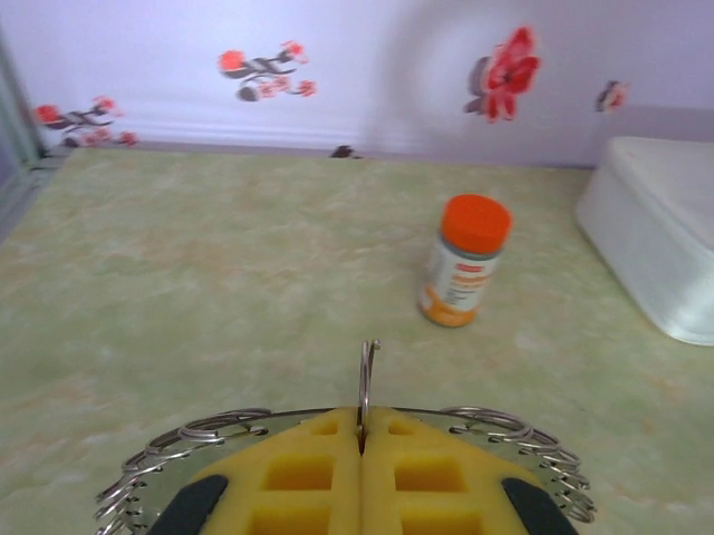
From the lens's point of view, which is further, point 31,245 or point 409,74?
point 409,74

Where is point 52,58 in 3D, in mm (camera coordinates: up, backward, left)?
(243, -505, 354)

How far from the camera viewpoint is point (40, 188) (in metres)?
0.486

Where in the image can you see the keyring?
[224,426]

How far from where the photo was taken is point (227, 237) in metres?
0.446

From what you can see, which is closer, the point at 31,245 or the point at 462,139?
the point at 31,245

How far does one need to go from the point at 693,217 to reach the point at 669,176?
7.2 cm

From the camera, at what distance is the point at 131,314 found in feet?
1.194

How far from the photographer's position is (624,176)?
448mm

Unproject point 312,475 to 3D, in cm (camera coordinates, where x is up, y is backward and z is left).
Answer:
(-3.4, -7.2, 0.7)

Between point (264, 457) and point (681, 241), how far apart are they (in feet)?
1.415

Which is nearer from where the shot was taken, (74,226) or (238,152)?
(74,226)

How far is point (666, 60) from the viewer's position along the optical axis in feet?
1.842

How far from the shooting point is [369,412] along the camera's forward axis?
3.38 inches

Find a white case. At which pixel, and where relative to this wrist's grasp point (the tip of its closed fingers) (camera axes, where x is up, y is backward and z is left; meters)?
(658, 229), offset (0.065, -0.306, -0.278)

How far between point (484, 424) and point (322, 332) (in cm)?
26.6

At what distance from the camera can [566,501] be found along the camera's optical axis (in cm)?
11.4

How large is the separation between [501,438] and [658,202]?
40.3 cm

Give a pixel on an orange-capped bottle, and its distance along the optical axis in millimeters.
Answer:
[465,263], 333 millimeters

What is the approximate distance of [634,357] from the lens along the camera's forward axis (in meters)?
0.385
